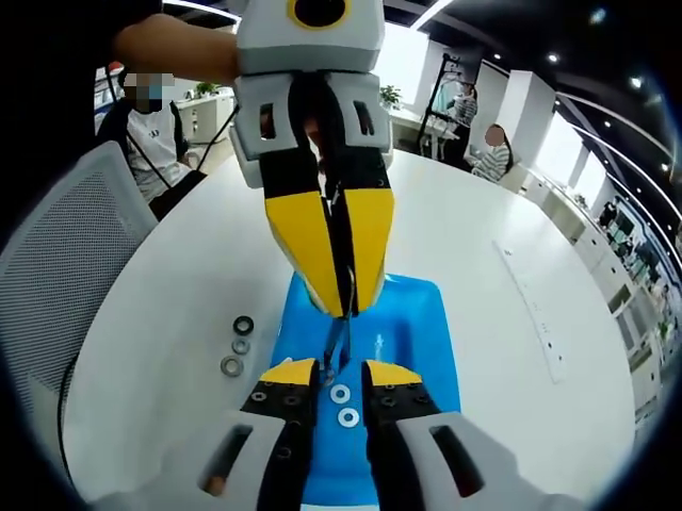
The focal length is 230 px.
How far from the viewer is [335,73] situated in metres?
0.094

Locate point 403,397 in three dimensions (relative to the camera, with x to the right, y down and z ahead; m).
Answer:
(0.023, 0.052, 0.071)

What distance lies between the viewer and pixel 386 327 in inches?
8.01

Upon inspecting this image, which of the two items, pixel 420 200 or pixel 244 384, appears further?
pixel 420 200

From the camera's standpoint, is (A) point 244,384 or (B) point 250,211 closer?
(A) point 244,384

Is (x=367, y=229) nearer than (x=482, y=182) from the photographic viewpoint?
Yes

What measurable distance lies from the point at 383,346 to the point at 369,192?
0.491 feet

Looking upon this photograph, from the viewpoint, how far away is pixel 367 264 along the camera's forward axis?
0.082 meters

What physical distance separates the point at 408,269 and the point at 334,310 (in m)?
0.209

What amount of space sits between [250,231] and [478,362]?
12.23 inches

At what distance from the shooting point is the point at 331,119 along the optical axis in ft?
0.303

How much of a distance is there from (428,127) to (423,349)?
83.93 inches

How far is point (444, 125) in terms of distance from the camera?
1694mm

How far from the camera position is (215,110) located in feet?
7.192

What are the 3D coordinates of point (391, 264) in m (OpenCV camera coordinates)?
(0.061, 0.005, 0.272)

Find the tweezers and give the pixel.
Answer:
(339, 339)

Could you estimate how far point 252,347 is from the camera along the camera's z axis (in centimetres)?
16.9

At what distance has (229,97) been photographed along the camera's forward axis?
2.398m
